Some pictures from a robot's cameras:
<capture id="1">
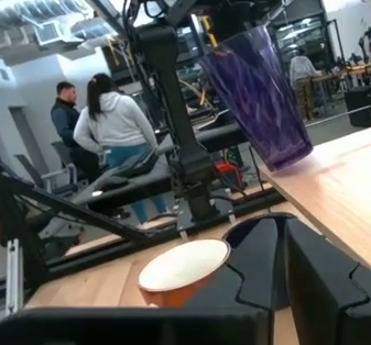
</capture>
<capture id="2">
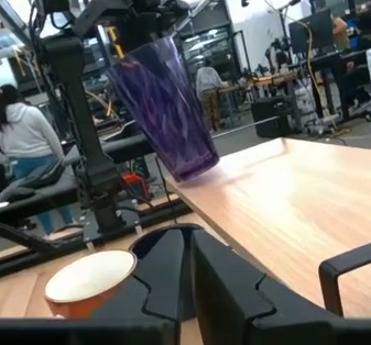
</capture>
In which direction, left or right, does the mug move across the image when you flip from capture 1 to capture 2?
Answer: left
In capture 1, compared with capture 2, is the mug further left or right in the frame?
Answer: right
